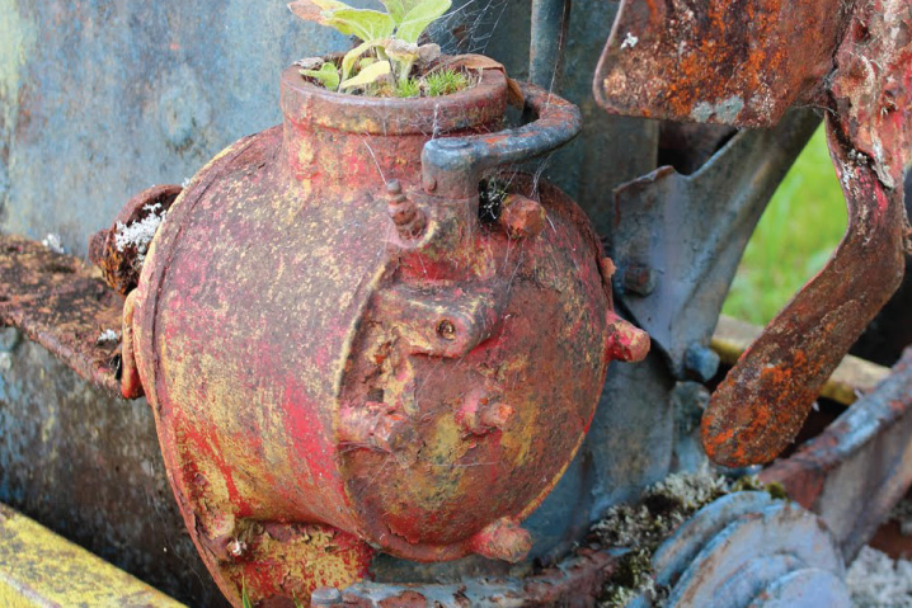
**Along whichever side is longest, how long is the circular opening located at <393, 109>?**
Around 11.9 cm long.

